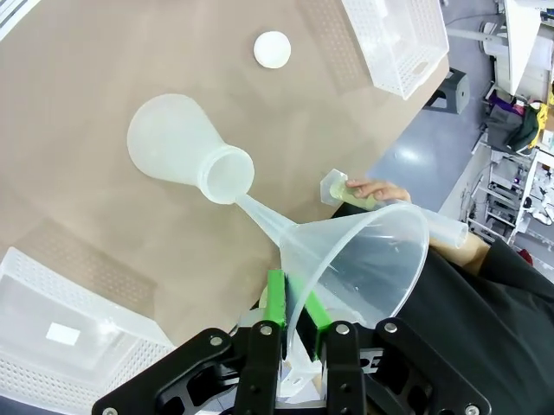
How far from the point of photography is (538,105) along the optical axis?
262.5cm

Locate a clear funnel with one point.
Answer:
(363, 259)

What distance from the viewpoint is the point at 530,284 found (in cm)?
46.5

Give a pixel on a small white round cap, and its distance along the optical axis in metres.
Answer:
(271, 49), 0.393 metres

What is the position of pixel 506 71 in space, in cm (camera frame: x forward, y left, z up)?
(287.1, -282.9, 172.5)

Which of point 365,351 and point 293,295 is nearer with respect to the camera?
point 365,351

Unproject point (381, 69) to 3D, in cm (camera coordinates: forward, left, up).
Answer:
(49.5, -18.1, 24.8)

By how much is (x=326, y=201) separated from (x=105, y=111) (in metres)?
0.419

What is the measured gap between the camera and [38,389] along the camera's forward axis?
0.316m

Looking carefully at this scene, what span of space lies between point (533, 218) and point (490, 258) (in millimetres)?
5699

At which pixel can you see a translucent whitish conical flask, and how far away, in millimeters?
[178,143], 267 millimeters

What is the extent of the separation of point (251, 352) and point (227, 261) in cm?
42.5

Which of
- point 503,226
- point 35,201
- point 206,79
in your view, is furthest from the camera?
point 503,226

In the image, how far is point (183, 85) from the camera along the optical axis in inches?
13.74

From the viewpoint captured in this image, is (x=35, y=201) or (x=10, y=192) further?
(x=35, y=201)

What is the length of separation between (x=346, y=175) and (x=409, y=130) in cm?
218.9

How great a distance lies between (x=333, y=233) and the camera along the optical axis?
13.1 centimetres

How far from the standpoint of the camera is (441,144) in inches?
115.90

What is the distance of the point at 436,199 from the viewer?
11.094ft

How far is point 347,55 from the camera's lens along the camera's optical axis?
1.584 ft
